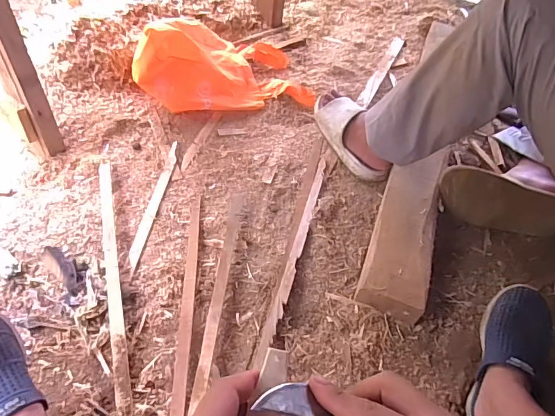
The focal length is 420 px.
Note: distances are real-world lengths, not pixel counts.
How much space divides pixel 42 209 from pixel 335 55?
1.041 m

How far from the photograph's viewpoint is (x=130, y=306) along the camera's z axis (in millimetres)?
785

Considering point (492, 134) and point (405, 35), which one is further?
point (405, 35)

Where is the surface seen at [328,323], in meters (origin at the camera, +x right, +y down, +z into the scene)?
(0.095, 0.218, 0.792)

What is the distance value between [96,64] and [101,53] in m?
0.035

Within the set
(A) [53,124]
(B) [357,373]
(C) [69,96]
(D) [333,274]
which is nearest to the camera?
(B) [357,373]

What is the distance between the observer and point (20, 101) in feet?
2.967

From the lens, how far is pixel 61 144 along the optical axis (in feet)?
3.332

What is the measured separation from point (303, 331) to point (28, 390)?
17.49 inches

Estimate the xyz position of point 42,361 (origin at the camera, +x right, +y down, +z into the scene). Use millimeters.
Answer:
(-403, 263, 711)

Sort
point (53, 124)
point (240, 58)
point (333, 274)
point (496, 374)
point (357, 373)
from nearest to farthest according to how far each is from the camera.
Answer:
point (496, 374) < point (357, 373) < point (333, 274) < point (53, 124) < point (240, 58)

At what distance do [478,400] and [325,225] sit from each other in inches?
16.97

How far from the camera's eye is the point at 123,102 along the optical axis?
112.8cm

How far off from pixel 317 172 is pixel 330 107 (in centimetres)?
19.5

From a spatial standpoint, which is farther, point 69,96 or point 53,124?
point 69,96

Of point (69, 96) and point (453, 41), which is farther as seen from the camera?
point (69, 96)

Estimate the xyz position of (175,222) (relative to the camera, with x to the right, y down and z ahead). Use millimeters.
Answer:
(-226, 33, 927)

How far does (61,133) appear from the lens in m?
1.043

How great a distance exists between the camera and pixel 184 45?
1.078 metres

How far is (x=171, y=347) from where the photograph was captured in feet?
2.448

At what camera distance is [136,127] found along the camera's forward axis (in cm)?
109.1

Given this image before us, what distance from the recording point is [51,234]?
88.9cm

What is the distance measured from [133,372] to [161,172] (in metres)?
0.478
